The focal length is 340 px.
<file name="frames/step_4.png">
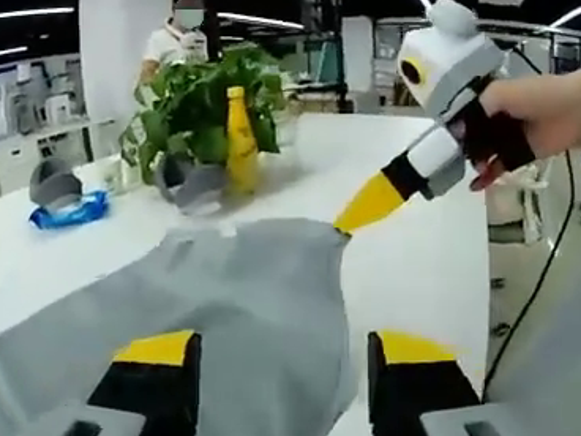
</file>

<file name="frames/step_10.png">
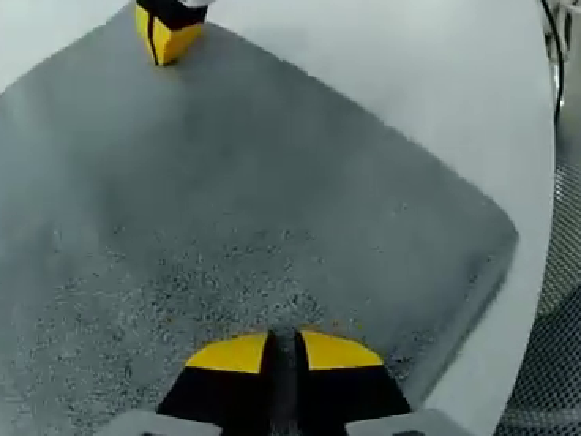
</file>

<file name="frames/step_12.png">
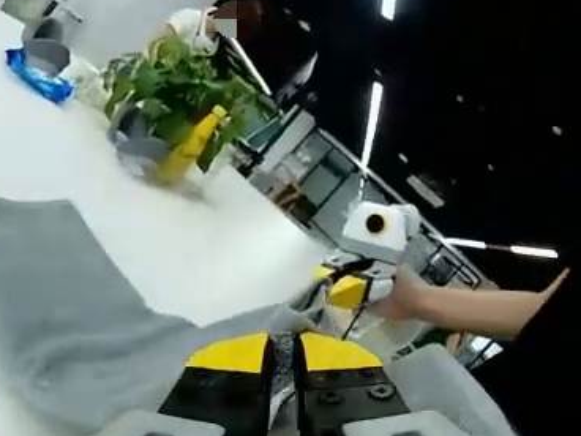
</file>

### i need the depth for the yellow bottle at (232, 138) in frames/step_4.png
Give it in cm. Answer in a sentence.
The range from the camera to the yellow bottle at (232, 138) in frames/step_4.png is 59.9 centimetres.

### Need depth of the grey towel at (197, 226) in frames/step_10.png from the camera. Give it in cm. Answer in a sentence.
The image puts the grey towel at (197, 226) in frames/step_10.png at a depth of 14.9 centimetres.

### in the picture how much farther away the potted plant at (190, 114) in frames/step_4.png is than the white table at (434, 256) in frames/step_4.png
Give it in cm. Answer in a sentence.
The camera's distance to the potted plant at (190, 114) in frames/step_4.png is greater than its distance to the white table at (434, 256) in frames/step_4.png by 18.7 centimetres.

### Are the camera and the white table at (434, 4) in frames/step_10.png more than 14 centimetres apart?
yes

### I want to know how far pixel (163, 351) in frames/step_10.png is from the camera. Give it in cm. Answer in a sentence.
In camera coordinates, pixel (163, 351) in frames/step_10.png has a depth of 12.3 centimetres.

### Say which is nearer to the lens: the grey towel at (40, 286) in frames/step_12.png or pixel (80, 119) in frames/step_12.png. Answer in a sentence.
Checking the grey towel at (40, 286) in frames/step_12.png against pixel (80, 119) in frames/step_12.png, the one with less depth is the grey towel at (40, 286) in frames/step_12.png.

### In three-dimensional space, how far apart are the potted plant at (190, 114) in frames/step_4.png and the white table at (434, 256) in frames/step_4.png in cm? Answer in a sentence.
A straight line from the potted plant at (190, 114) in frames/step_4.png to the white table at (434, 256) in frames/step_4.png would be 48.9 centimetres long.

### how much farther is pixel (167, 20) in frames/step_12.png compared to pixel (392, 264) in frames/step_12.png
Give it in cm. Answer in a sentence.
With pixel (392, 264) in frames/step_12.png set to zero depth, pixel (167, 20) in frames/step_12.png sits at 254.3 centimetres.

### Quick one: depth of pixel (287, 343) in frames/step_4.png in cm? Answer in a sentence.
The depth of pixel (287, 343) in frames/step_4.png is 29.4 centimetres.

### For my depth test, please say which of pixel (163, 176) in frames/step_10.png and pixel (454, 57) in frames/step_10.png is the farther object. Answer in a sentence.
Measured from the camera, the farther of pixel (163, 176) in frames/step_10.png and pixel (454, 57) in frames/step_10.png is pixel (454, 57) in frames/step_10.png.

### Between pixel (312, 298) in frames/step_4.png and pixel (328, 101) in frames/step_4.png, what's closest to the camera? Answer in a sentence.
From the camera's viewpoint, the closer of pixel (312, 298) in frames/step_4.png and pixel (328, 101) in frames/step_4.png is pixel (312, 298) in frames/step_4.png.

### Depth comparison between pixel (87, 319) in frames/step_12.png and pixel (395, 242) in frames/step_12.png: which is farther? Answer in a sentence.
Between pixel (395, 242) in frames/step_12.png and pixel (87, 319) in frames/step_12.png, the one that lies farther from the camera is pixel (395, 242) in frames/step_12.png.

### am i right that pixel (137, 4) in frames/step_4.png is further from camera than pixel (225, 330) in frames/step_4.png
yes

